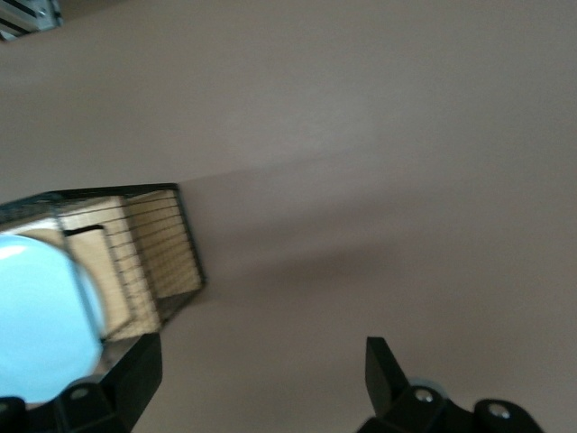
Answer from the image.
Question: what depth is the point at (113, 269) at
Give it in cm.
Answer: approx. 34.4 cm

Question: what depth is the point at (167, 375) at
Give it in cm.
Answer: approx. 54.8 cm

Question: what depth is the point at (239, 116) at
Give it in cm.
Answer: approx. 48.9 cm

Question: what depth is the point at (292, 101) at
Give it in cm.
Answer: approx. 48.0 cm

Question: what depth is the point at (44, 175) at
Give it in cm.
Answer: approx. 52.1 cm

